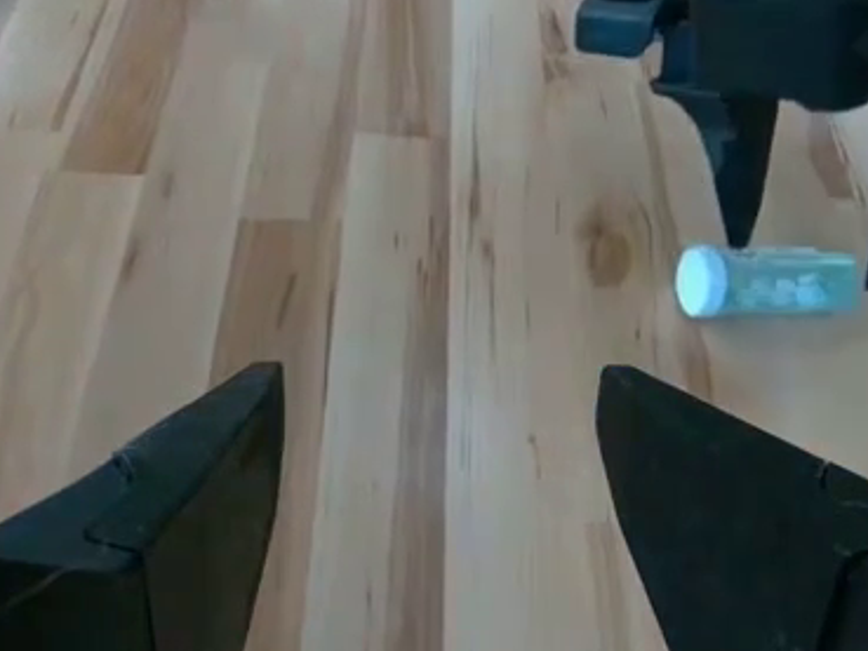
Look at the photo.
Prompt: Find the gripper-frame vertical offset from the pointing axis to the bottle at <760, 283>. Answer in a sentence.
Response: The gripper should go 4.7 cm down.

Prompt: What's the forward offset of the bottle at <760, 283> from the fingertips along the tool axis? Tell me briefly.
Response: 17.1 cm or so.

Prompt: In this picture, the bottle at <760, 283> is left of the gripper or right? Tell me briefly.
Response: Right.

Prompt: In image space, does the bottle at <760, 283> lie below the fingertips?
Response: No.

